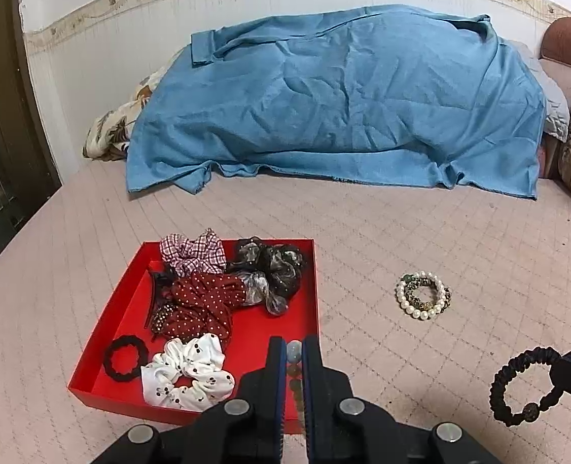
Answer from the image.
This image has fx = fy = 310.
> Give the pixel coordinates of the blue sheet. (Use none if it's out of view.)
x=349, y=98
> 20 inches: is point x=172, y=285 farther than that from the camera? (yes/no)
No.
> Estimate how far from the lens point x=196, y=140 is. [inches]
25.1 inches.
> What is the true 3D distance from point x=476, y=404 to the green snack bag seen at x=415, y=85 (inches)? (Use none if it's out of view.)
none
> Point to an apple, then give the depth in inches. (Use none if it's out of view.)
none
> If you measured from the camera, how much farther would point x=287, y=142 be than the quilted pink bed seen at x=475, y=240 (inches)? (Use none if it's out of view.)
7.7 inches.
